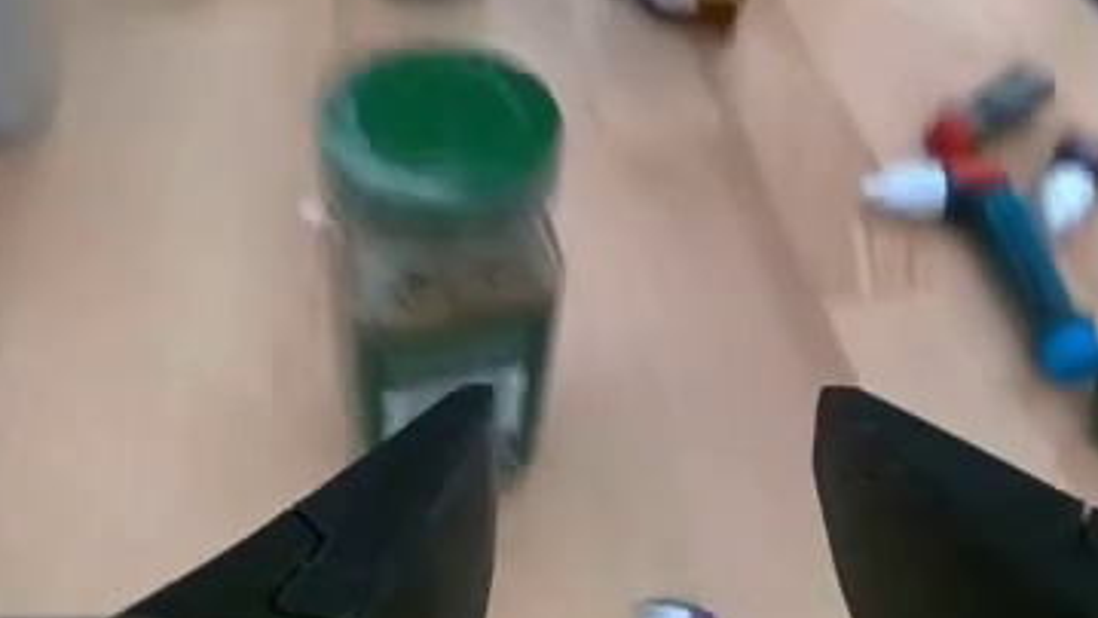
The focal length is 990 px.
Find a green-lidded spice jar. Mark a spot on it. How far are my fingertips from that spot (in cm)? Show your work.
Where the fingertips would meet: at (666, 439), depth ≈ 11.0 cm
Green-lidded spice jar: at (438, 117), depth ≈ 18.0 cm
Forward = object depth − fingertip depth = 18.0 − 11.0 = 7.0 cm
Right of the fingertips ≈ -3.5 cm
Down from the fingertips ≈ -4.6 cm
Distance = √(forward² + right² + down²) = √(7.0² + (-3.5)² + (-4.6)²) = 9.1 cm
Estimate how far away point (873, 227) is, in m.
0.33
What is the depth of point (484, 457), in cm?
9.3
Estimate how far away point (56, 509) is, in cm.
23.2
